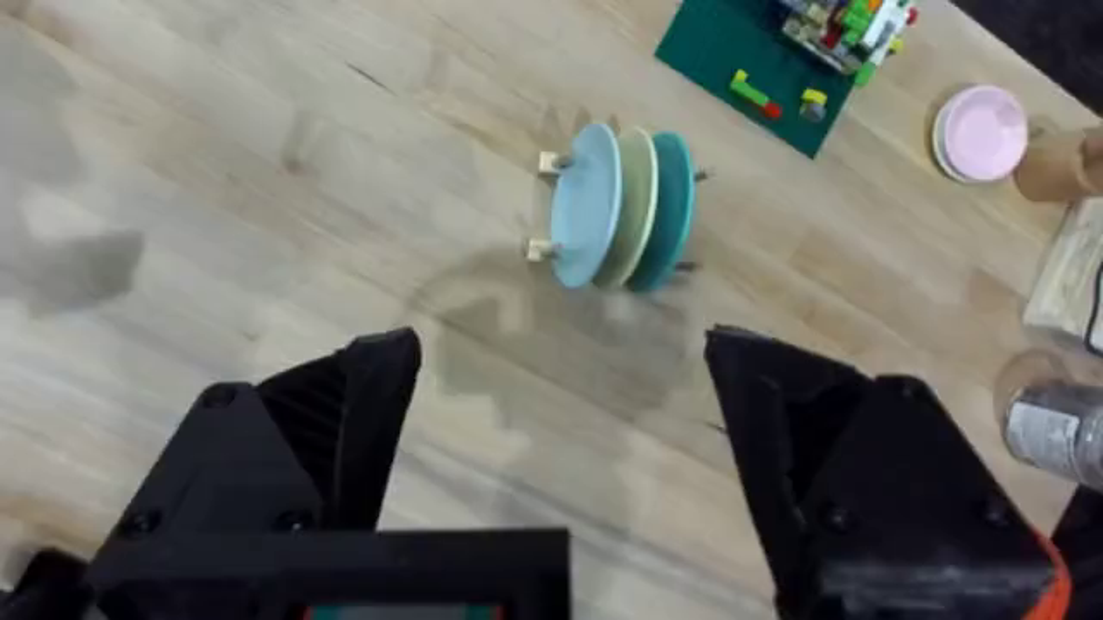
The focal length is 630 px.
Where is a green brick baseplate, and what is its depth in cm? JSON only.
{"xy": [757, 78], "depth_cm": 51.4}
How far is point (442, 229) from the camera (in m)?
0.48
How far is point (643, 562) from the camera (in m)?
0.53
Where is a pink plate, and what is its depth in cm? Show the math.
Location: (979, 133)
Edges: (984, 86), (984, 179)
Size in pixels = 179 - 86 = 93 px
True size ≈ 7.8 cm
Distance = focal length · true size / size in pixels = 630 · 7.8 / 93 = 52.8 cm
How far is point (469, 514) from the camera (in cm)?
50.1
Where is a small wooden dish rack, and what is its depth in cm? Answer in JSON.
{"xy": [538, 254], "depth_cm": 47.9}
